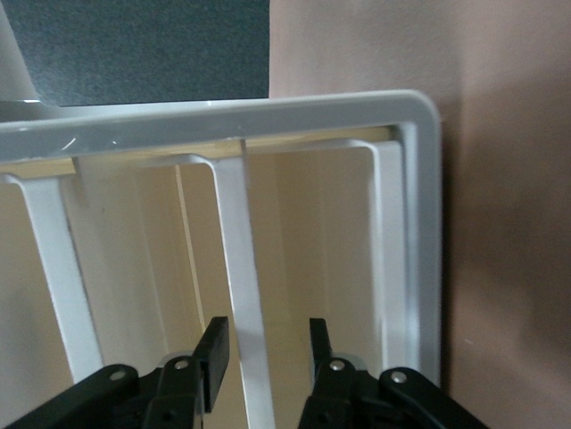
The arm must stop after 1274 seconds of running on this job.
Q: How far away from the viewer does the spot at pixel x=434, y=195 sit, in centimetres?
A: 14.4 centimetres from the camera.
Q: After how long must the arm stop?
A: 1274 seconds
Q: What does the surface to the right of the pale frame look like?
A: It is a plain, brownish-pink surface with some soft shadow on it.
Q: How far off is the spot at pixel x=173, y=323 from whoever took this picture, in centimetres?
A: 23.9 centimetres.
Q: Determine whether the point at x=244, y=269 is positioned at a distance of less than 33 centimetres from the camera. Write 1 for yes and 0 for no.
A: 1
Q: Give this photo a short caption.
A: A black robot gripper reaches toward a pale, divided container with a rounded rim.
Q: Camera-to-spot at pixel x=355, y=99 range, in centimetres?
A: About 13.0 centimetres.
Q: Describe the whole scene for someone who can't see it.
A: Two black gripper fingers with visible screws come in from the bottom edge, in front of a pale grey or white frame with a rounded corner. Cream-coloured compartments show between the frame's dividers. A plain brownish surface is on the right, and a dark blue-grey area is at the top left.
